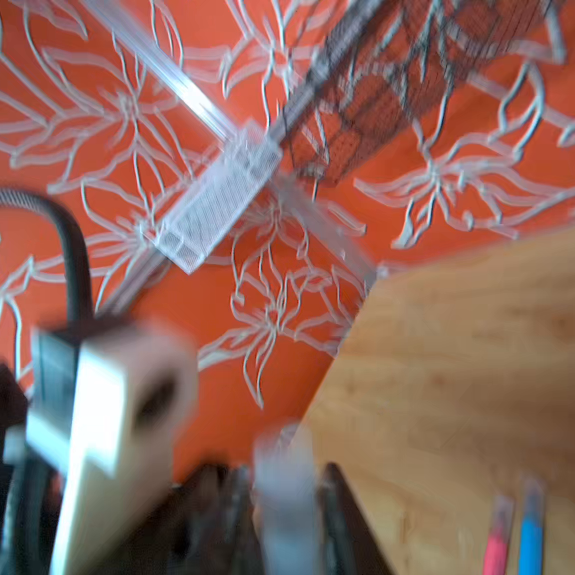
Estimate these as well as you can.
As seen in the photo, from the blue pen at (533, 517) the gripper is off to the left.
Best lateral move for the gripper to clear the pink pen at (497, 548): left.
